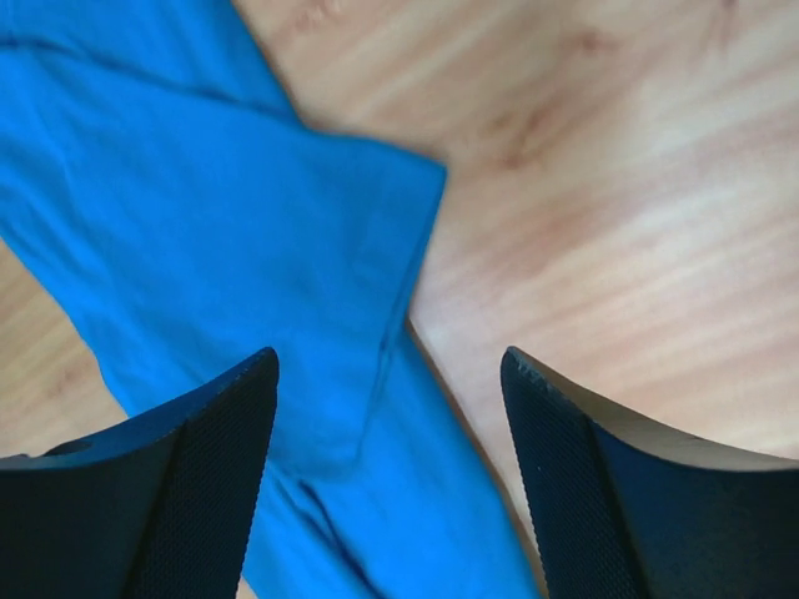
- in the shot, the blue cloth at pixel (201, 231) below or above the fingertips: above
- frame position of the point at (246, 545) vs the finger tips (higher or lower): lower
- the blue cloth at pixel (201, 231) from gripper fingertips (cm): 12.2
